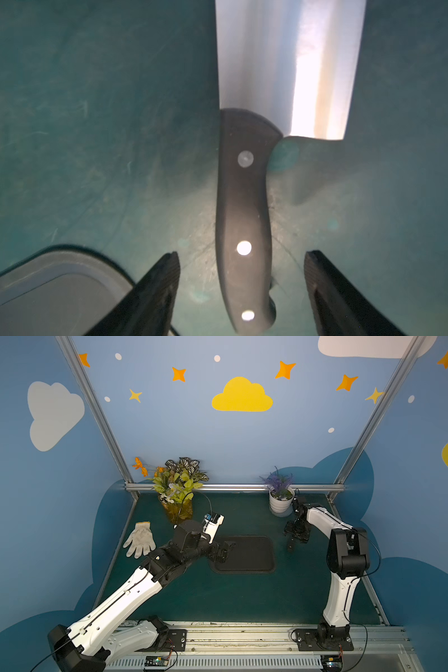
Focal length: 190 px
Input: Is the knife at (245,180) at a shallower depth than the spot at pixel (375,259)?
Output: Yes.
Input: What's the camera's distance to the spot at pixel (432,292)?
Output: 0.120 meters.
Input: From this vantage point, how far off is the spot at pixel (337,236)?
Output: 0.114 meters.
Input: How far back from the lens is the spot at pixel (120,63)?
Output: 0.098 meters.
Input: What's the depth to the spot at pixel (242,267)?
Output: 0.097 meters.
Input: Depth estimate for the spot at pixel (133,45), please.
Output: 0.094 meters.
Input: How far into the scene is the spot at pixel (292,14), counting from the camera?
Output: 0.077 meters.
